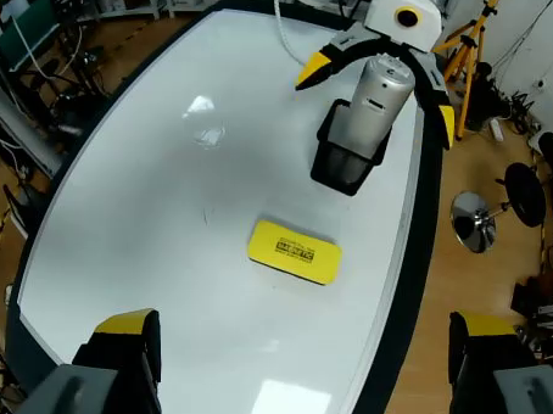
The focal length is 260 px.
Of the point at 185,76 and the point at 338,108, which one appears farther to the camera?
the point at 185,76

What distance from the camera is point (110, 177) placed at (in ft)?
1.204

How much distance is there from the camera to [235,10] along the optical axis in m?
0.564

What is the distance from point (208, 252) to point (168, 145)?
0.629 feet

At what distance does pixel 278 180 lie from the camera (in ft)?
1.198

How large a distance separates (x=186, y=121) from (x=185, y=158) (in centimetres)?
7.8

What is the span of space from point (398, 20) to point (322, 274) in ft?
0.991

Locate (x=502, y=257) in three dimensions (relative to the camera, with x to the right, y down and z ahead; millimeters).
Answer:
(1359, 320, 1090)

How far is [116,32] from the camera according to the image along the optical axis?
1864mm

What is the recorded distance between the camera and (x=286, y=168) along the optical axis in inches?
14.66

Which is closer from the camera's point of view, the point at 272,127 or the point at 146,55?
the point at 272,127

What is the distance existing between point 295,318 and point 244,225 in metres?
0.137

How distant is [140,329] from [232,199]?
0.898 feet

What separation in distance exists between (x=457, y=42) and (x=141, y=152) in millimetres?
1932

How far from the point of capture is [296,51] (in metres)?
0.482

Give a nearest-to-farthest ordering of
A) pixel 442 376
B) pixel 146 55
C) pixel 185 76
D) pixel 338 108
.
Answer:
pixel 338 108, pixel 185 76, pixel 442 376, pixel 146 55

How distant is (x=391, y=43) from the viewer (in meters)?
0.229

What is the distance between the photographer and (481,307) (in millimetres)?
993

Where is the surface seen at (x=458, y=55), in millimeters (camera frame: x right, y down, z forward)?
(1185, -1029, 1171)

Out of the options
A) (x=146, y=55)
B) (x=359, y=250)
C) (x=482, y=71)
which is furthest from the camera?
(x=146, y=55)

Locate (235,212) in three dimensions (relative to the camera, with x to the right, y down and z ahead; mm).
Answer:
(-56, 7, 347)

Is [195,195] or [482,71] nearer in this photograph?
[195,195]

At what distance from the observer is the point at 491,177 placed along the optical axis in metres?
1.291
